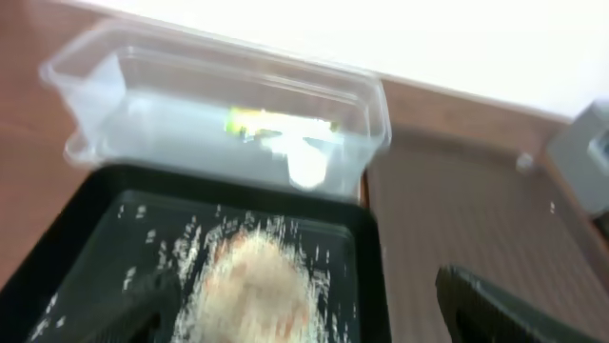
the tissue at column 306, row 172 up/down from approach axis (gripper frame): down: 7.1 centimeters
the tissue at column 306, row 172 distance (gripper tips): 23.0 centimeters
